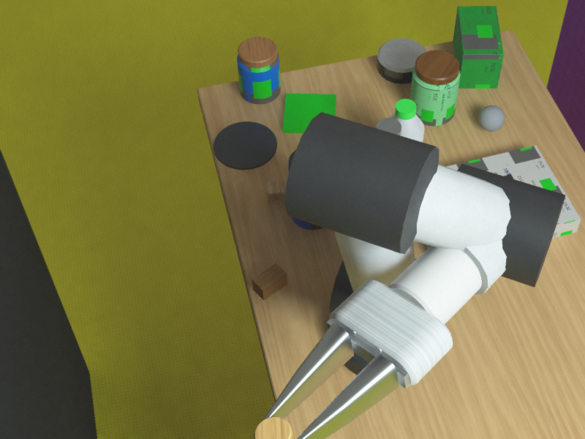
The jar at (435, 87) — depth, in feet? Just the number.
4.8

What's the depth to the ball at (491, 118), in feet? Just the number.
4.9

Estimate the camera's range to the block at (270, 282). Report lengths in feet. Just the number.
4.3

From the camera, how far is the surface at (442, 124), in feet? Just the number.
5.0

